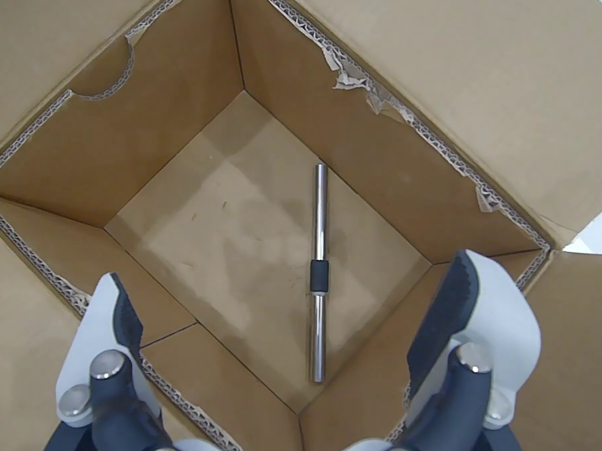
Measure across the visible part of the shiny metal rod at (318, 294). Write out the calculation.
Real size ≈ 22.0 cm
Edge pixels: (318, 382), (320, 162)
Size in pixels = sqrt((320 - 318)^2 + (382 - 162)^2) = 220 px
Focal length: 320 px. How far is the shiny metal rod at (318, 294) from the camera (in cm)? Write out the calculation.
Depth = focal length * real size / size in pixels = 320 * 22.0 / 220 = 32.0 cm
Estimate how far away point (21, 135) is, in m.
0.192
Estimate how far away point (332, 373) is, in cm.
32.9
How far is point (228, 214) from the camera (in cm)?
34.2
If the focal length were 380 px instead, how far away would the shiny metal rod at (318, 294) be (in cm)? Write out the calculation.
Depth = focal length * real size / size in pixels = 380 * 22.0 / 220 = 38.0 cm
